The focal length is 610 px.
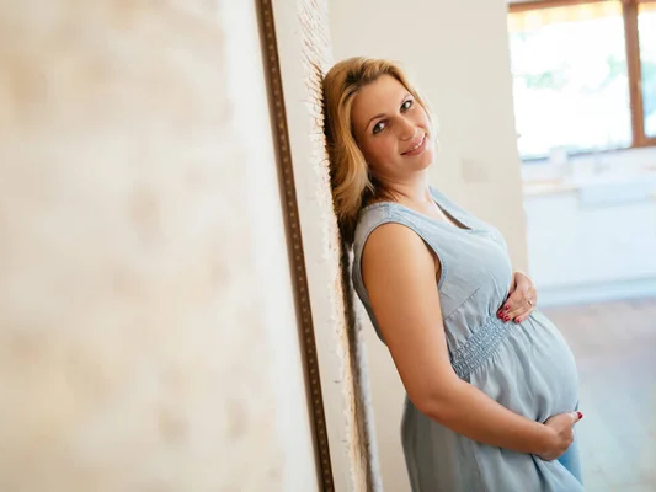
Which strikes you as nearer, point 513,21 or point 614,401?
point 614,401

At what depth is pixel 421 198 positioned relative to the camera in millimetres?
1203

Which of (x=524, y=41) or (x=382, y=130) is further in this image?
(x=524, y=41)

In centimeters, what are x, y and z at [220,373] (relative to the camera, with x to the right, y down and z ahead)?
(-7, 8, 38)

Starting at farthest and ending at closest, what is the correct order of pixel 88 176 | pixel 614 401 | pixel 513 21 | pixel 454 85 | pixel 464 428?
pixel 513 21 > pixel 614 401 > pixel 454 85 > pixel 464 428 > pixel 88 176

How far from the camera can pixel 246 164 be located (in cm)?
53

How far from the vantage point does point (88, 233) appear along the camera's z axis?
24 cm

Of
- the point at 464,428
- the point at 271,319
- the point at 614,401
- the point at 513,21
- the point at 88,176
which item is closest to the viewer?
the point at 88,176

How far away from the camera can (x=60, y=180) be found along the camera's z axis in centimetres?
23

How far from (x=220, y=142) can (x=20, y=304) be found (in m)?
0.26

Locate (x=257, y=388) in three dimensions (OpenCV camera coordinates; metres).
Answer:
(-0.06, 0.11, 0.48)

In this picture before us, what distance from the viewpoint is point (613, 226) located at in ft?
15.6

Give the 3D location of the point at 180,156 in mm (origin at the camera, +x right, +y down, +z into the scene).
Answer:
(-82, -50, 342)

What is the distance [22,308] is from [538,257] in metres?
4.99

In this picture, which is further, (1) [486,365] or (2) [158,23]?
(1) [486,365]

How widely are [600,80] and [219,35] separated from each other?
5.58 metres

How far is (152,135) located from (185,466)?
17 centimetres

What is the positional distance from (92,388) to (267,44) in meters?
0.59

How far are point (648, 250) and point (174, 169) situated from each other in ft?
17.0

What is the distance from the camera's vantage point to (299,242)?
81 cm

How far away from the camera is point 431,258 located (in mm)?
1024

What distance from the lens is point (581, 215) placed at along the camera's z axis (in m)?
4.76

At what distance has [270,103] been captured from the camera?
0.74 metres
